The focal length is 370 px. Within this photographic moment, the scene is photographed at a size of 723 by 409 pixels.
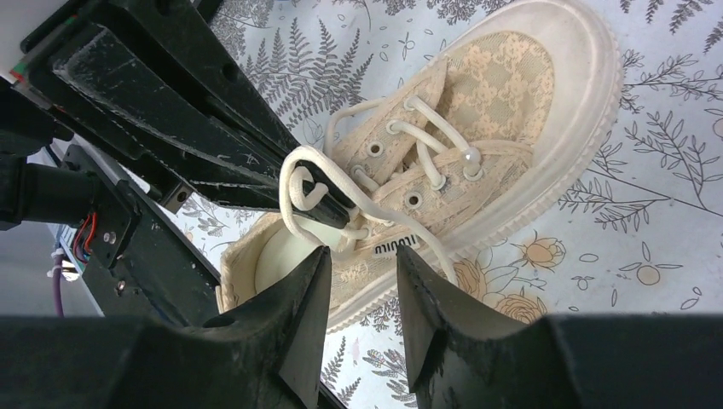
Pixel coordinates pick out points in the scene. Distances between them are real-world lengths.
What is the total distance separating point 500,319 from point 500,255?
145 millimetres

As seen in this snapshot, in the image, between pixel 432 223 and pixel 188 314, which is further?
pixel 188 314

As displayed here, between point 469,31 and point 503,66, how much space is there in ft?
0.089

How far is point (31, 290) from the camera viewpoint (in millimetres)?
494

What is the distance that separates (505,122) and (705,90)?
95 mm

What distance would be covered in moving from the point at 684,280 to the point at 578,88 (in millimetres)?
103

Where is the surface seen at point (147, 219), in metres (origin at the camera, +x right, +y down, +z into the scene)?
(-0.229, 0.011, 0.385)

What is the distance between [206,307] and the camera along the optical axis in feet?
1.053

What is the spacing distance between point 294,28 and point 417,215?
0.231 m

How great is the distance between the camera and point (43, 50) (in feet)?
0.391

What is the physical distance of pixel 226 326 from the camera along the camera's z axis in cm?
7.0

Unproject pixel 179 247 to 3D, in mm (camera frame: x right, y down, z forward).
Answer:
(-178, 37, 352)

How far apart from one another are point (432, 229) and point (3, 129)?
0.801ft

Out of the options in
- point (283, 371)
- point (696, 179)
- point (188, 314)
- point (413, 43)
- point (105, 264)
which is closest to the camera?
point (283, 371)

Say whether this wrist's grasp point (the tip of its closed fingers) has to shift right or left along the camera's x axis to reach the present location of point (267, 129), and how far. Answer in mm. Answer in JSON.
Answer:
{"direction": "left", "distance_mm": 42}

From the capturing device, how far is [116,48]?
0.124m

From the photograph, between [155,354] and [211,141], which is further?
[211,141]

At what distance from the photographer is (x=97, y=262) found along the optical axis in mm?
414

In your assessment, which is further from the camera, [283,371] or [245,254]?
[245,254]

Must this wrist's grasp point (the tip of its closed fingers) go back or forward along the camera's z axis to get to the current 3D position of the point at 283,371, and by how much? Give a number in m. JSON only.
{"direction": "back", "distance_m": 0.083}

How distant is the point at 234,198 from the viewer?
197 mm

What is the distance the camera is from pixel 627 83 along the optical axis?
7.60 inches

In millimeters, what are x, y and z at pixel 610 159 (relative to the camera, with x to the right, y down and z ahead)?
(129, -26, 192)

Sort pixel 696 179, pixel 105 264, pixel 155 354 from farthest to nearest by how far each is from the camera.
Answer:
1. pixel 105 264
2. pixel 696 179
3. pixel 155 354

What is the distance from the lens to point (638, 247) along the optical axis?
18.1cm

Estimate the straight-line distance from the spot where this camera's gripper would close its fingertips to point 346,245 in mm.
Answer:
34

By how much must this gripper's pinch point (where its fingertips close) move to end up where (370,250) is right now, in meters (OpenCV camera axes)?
(0.003, 0.002, 0.031)
